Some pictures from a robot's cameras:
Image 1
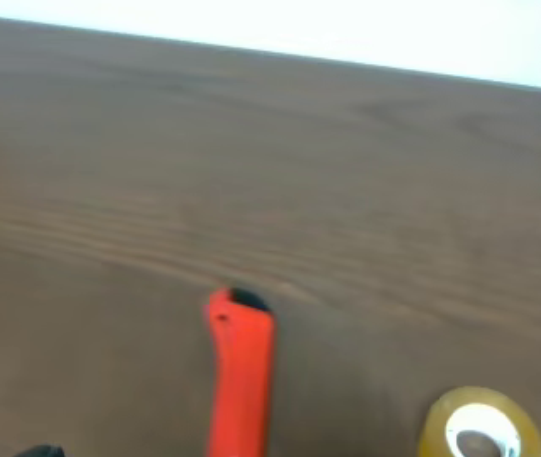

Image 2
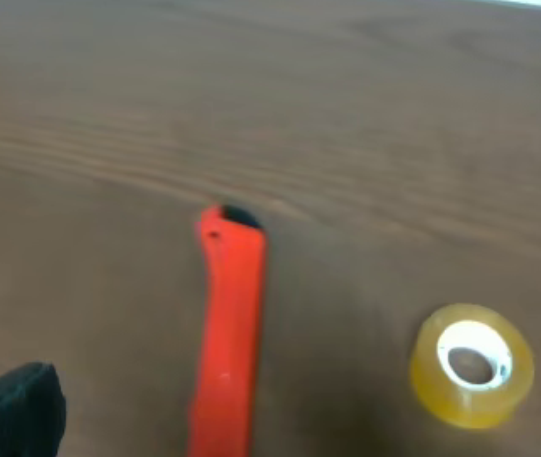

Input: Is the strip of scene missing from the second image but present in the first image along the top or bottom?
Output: top
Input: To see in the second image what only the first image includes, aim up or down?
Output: up
